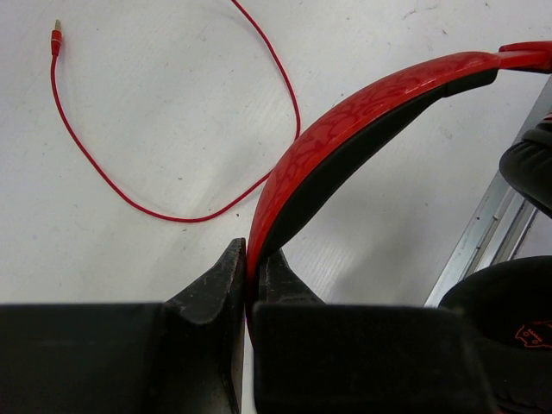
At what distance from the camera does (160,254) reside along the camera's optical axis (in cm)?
27.9

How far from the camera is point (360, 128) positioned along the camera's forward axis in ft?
0.32

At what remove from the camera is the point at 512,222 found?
0.30m

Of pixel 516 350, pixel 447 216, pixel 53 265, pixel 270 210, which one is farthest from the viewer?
pixel 447 216

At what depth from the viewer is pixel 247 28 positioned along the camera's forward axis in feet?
0.98

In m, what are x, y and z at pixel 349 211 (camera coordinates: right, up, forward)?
(0.069, -0.001, 0.290)

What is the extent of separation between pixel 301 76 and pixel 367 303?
205mm

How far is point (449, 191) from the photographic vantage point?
0.30 m

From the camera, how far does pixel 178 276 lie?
0.911 feet

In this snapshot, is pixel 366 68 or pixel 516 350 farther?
pixel 366 68

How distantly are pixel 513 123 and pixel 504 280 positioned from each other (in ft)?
0.67

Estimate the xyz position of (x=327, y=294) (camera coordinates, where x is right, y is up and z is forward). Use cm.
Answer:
(4.8, -7.0, 28.3)

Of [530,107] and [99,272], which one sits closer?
[99,272]

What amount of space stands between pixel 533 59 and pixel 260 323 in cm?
11.6

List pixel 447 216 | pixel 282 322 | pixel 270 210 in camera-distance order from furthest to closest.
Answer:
pixel 447 216 → pixel 270 210 → pixel 282 322

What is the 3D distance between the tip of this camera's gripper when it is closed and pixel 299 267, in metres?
0.14

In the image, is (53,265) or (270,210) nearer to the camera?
(270,210)

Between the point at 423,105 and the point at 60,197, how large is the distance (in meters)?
0.28

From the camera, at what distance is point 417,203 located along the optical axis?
0.966 feet

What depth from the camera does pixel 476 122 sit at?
30.4cm

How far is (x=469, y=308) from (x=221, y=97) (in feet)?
0.79

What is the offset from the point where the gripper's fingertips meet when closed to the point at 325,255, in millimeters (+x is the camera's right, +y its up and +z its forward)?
(53, -22, 137)

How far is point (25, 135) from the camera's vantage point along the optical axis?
280 mm

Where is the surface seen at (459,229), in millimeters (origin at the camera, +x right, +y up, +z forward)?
(166, -17, 294)

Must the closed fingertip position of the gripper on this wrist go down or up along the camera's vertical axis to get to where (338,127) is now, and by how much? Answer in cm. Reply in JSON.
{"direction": "up", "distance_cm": 4.2}

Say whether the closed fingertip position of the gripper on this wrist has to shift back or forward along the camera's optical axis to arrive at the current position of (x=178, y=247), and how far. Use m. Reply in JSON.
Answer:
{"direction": "forward", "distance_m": 0.131}
